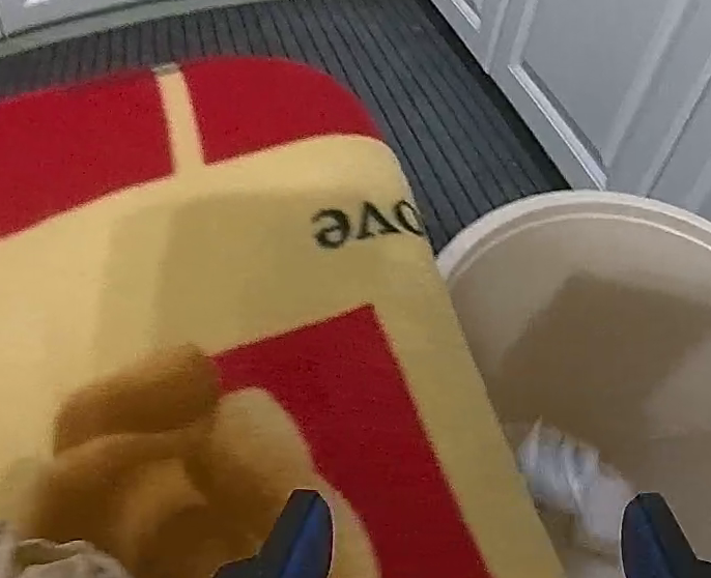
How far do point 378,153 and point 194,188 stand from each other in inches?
3.00

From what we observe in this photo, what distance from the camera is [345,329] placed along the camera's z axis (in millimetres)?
204

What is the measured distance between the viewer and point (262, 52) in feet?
3.983

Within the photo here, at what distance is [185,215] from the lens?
22.9 cm

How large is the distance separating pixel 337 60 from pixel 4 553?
1198mm

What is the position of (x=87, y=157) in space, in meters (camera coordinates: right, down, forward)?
(-0.114, -0.056, 0.248)

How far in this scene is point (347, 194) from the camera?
0.786 ft

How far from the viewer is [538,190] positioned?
100.3cm

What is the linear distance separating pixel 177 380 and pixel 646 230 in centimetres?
28.6

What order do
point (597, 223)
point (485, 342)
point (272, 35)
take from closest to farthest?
1. point (597, 223)
2. point (485, 342)
3. point (272, 35)

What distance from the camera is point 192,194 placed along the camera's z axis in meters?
0.236

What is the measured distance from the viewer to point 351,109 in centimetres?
28.2

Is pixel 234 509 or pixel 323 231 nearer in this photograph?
pixel 234 509

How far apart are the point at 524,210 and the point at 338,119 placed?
0.394ft

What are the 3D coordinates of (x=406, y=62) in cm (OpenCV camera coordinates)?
(8.8, -44.8, 120.9)

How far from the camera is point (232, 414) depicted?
0.184m

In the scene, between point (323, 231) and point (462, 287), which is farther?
point (462, 287)

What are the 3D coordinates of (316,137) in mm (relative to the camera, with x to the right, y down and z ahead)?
(-17, -63, 260)

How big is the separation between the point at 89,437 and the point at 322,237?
104 millimetres

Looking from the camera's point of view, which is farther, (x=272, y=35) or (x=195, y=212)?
(x=272, y=35)

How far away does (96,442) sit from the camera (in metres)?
0.176

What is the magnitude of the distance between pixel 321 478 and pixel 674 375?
0.336 m

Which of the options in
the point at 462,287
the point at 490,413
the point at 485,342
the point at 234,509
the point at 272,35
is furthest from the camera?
the point at 272,35
